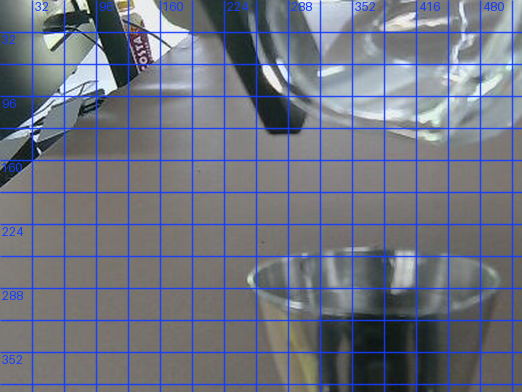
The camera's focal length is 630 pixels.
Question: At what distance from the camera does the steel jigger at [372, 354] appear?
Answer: 10.2 cm.

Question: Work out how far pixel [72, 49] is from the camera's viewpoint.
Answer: 103.0 cm.

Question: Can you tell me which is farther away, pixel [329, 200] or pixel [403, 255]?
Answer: Pixel [329, 200].

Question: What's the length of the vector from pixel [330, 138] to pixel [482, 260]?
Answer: 26.8 cm.

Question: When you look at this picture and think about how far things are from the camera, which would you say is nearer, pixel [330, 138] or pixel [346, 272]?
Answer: Pixel [346, 272].

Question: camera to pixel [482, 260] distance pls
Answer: 43.9 cm.

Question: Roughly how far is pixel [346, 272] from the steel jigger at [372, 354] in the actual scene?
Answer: 3.6 cm.

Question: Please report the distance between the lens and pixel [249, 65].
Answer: 15.0 cm.

